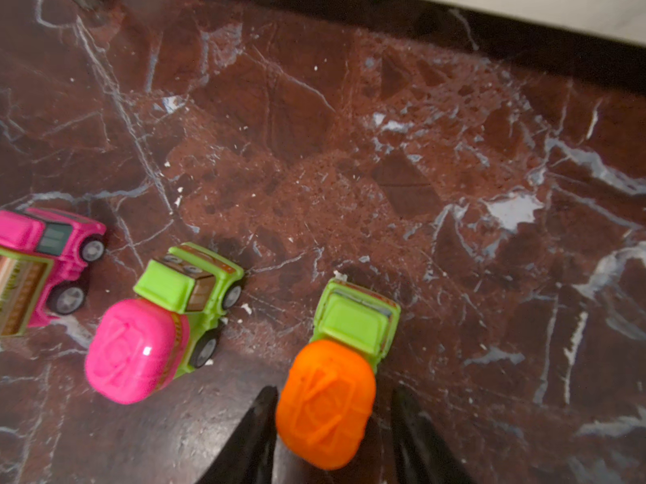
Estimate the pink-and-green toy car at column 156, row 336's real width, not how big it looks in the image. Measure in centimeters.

3.7cm

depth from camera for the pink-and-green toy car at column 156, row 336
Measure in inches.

3.4in

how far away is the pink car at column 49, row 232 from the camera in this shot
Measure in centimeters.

11.0cm

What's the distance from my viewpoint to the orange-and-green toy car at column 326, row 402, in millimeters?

75mm

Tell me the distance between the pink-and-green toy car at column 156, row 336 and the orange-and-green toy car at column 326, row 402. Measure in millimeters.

57mm

